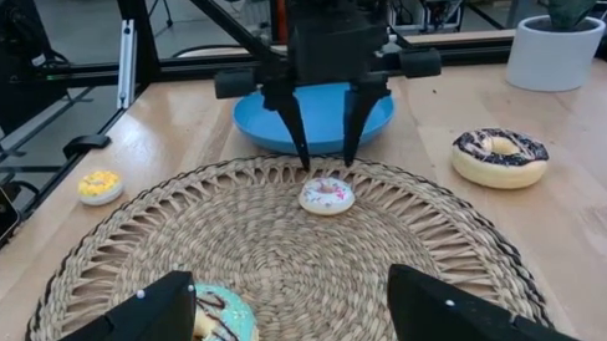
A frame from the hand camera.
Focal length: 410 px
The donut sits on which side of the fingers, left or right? right
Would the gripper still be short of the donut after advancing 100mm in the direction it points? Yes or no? yes
